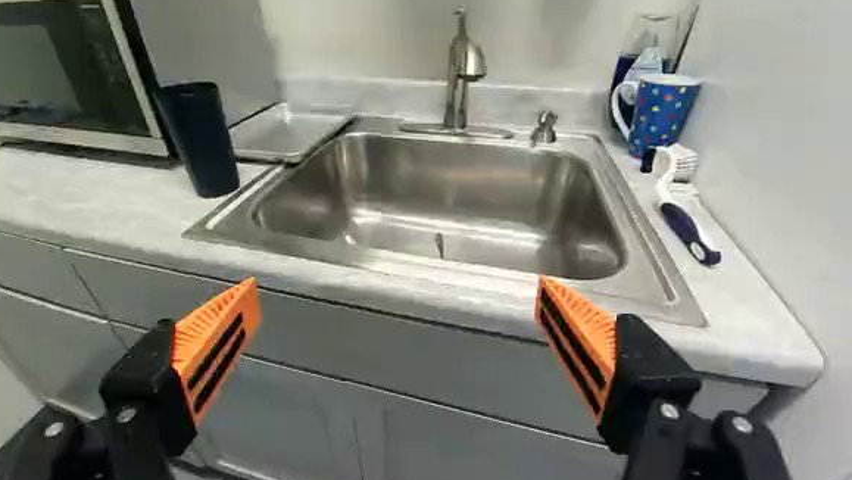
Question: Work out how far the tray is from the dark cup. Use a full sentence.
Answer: In the real scene, the tray and the dark cup are separated by 29.4 centimetres, point to point.

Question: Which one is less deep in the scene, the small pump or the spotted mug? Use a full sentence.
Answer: Between the small pump and the spotted mug, the one more in the foreground is the spotted mug.

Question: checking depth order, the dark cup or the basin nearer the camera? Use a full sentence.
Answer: Comparing how far the dark cup and the basin are from the camera, the nearer is the dark cup.

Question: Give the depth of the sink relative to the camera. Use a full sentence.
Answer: The sink lies at roughly 41.3 centimetres from the camera.

